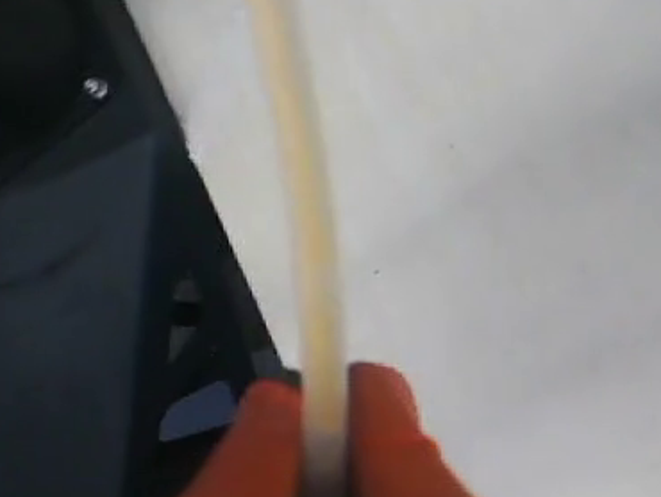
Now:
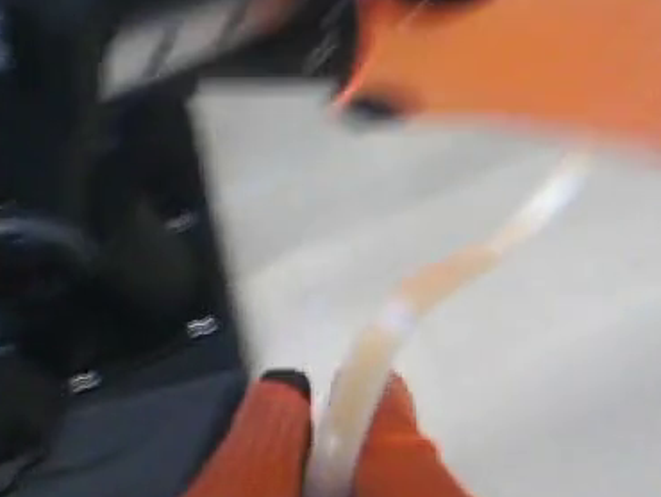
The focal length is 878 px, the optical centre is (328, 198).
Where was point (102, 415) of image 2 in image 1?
[16, 218]
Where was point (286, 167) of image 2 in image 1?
out of view
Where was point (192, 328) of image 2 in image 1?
[90, 88]
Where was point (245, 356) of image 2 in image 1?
[164, 113]
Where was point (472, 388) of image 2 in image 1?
[443, 96]
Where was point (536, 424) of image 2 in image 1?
[531, 126]
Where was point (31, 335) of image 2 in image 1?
out of view
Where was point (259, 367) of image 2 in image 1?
[184, 123]
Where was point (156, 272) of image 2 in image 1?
[1, 35]
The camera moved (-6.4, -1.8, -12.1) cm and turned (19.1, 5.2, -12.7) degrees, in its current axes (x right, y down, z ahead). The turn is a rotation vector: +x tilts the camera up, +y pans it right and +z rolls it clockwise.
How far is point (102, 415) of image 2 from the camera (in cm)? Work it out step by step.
In image 1: (16, 218)
Lens distortion: small
Without the rotation = (16, 218) rotated by (-19.1, -5.2, 12.7) degrees = (-127, 441)
Disparity in x = -127 - 102 = -229 px
Pixels from centre = -127 - 328 = -455 px
Depth = (focal length * move right - pixels from centre * move ahead) / disparity = (878 * (-6.4) - (-455) * (-12.1)) / (-229) = (-5619.2 - 5505.5) / (-229) = -11124.7 / (-229) = 48.6 cm
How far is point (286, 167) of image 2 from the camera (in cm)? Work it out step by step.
In image 1: out of view, so can't triangulate
Depth ≈ 56.9 cm
